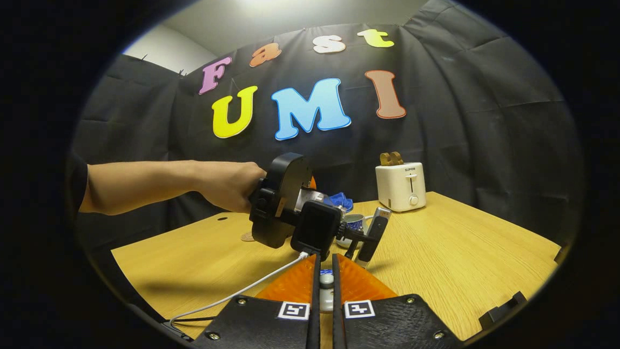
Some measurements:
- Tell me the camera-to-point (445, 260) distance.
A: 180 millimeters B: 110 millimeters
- A
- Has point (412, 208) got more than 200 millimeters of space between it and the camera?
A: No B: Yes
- B
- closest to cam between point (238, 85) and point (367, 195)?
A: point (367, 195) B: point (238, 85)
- A
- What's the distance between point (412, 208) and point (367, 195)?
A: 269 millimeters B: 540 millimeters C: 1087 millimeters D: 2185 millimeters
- A
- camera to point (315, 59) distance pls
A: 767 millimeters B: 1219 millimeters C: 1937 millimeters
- A
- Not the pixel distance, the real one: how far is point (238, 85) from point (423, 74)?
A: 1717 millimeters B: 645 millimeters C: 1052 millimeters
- C
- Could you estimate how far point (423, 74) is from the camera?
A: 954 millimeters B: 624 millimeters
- B
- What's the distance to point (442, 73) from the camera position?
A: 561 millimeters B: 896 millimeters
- A
